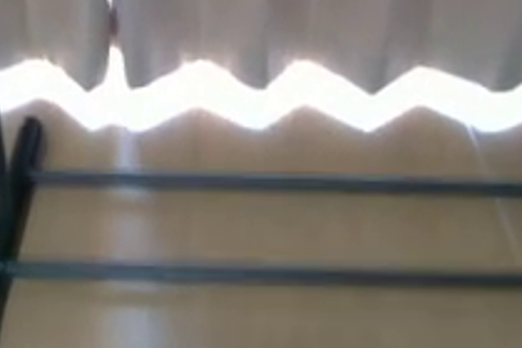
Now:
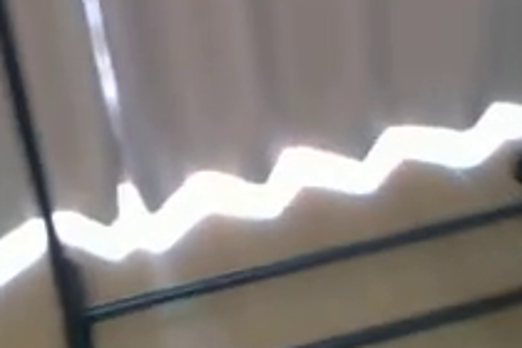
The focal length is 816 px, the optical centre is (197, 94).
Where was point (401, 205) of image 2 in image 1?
[398, 151]
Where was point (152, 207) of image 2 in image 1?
[136, 84]
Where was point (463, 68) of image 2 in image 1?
[505, 27]
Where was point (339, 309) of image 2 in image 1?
[284, 240]
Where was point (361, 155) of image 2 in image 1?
[374, 88]
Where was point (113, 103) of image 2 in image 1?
out of view
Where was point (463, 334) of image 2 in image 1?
[402, 302]
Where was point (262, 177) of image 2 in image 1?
[261, 84]
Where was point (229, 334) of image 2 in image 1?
[164, 233]
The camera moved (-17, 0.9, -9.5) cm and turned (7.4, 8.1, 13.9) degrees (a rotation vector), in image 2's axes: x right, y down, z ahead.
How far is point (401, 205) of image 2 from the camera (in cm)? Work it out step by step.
In image 1: (398, 151)
Lens distortion: small
With the camera's turn undone = (398, 151) rotated by (-7.4, -8.1, -13.9) degrees = (302, 219)
Parallax in x = 302 − 401 = -99 px
Pixels from centre = 302 − 197 = 105 px
Depth = (focal length × move right − pixels from centre × move ahead) ÷ parallax = (816 × (-17) − 105 × (-9.5)) ÷ (-99) = (-13872 − (-997.5)) ÷ (-99) = -12874.5 ÷ (-99) = 130.0 cm
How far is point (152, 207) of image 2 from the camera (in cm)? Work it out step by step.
In image 1: (136, 84)
Lens distortion: small
With the camera's turn undone = (136, 84) rotated by (-7.4, -8.1, -13.9) degrees = (30, 220)
Parallax in x = 30 − 152 = -122 px
Pixels from centre = 30 − 197 = -167 px
Depth = (focal length × move right − pixels from centre × move ahead) ÷ parallax = (816 × (-17) − (-167) × (-9.5)) ÷ (-122) = (-13872 − 1586.5) ÷ (-122) = -15458.5 ÷ (-122) = 126.7 cm
